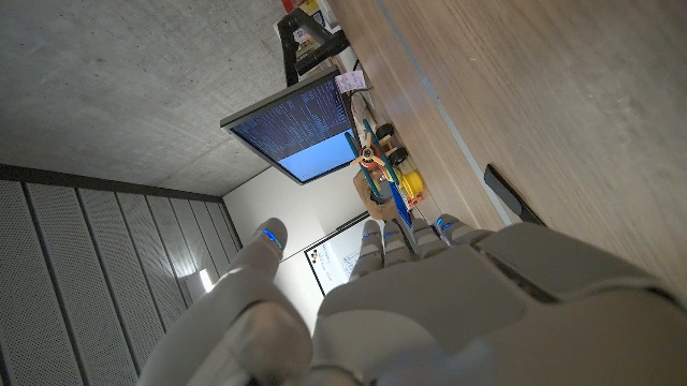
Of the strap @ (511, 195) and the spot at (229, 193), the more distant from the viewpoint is the spot at (229, 193).
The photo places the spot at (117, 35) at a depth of 34.8 inches.
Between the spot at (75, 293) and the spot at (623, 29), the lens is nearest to the spot at (623, 29).
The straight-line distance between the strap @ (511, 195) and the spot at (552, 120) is 4.0 inches.
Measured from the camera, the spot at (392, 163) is 31.9 inches away.
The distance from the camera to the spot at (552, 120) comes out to 6.7 inches.
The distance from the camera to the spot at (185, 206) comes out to 78.3 inches.
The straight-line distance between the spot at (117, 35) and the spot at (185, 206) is 52.9 inches.
